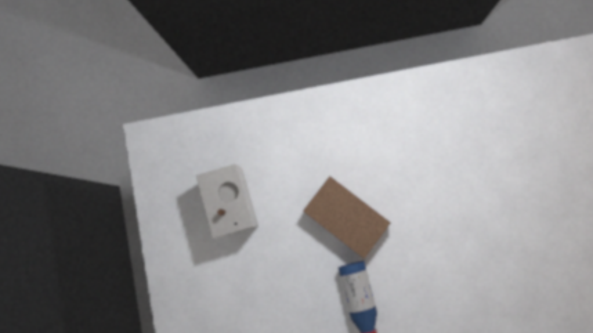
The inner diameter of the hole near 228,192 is 3.5 centimetres.
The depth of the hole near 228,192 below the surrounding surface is 1.4 centimetres.
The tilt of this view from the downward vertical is 7 degrees.
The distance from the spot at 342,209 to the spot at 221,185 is 21.0 centimetres.
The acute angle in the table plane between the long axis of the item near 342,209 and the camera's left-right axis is 38 degrees.
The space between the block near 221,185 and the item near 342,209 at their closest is 8.4 centimetres.
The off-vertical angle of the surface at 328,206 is 90 degrees.
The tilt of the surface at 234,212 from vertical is 90 degrees.
